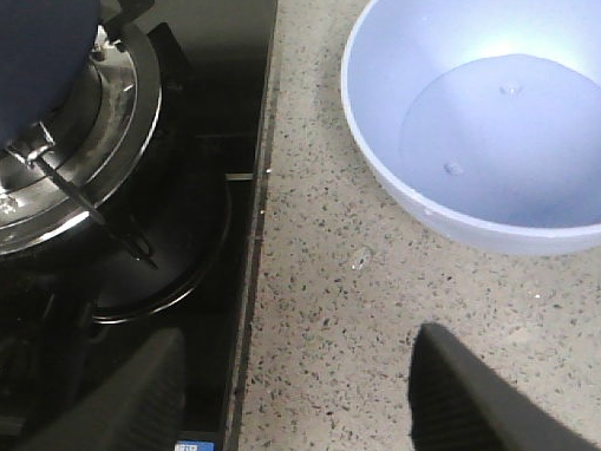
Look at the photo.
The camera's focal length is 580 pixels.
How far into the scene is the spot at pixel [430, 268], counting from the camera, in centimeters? 27.2 centimeters, roughly.
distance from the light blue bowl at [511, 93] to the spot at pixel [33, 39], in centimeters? Looks like 22.4 centimeters.
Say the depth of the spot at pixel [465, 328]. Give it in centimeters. I'd say 25.7 centimeters.
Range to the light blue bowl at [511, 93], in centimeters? It's roughly 29.2 centimeters from the lens.
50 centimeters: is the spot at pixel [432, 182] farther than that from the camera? Nope
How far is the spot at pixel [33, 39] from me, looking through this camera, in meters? It's 0.242 meters away.
